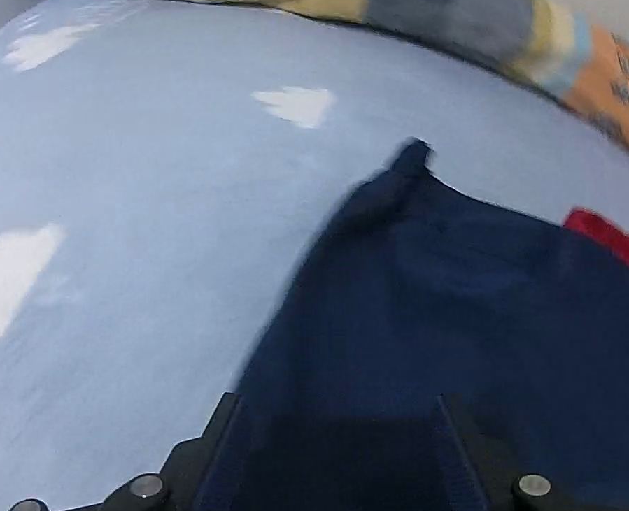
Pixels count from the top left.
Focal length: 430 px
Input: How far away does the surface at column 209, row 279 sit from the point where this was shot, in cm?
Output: It's 25.4 cm away.
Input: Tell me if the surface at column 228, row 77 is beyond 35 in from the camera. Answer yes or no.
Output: No
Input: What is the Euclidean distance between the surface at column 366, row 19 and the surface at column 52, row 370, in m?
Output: The distance is about 0.541 m.
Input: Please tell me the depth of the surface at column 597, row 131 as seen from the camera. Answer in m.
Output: Maybe 0.528 m.
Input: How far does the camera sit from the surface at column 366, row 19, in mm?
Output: About 521 mm from the camera.
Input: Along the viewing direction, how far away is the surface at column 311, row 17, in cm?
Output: Close to 56.6 cm.
